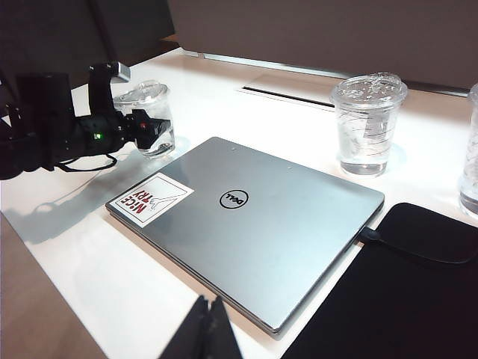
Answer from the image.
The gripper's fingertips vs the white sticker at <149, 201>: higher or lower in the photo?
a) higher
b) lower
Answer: b) lower
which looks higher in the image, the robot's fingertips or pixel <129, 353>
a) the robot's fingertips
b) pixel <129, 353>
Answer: a) the robot's fingertips
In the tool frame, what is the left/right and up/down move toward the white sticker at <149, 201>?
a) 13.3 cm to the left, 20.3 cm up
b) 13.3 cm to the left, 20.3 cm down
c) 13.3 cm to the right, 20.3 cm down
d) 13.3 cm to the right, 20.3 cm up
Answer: b) 13.3 cm to the left, 20.3 cm down
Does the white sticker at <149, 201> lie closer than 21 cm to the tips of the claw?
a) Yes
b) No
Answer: b) No
